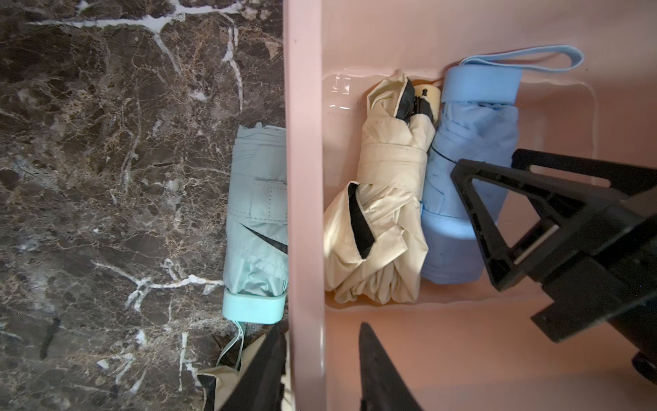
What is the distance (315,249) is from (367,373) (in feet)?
0.141

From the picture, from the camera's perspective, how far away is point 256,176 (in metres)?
0.182

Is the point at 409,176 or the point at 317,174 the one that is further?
the point at 409,176

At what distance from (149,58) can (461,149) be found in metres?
0.276

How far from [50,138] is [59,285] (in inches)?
4.83

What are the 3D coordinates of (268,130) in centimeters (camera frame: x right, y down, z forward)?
(-4.2, -5.5, 18.2)

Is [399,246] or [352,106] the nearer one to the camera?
[399,246]

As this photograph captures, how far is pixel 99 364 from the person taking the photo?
21.3cm

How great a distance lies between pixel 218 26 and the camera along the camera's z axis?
211 millimetres

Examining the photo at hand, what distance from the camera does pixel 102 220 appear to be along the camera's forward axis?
20.8 centimetres

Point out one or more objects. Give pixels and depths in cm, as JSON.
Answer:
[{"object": "cream umbrella", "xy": [387, 199], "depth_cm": 16.6}]

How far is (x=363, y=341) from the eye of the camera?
3.44 inches

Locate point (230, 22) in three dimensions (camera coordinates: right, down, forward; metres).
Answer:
(-0.083, -0.157, 0.212)

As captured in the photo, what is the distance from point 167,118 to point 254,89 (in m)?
0.082

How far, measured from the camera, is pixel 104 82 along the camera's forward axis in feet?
0.666

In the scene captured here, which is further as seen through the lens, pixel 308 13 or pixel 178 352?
pixel 178 352

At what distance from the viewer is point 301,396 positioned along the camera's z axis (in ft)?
0.252

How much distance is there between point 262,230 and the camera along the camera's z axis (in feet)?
0.607
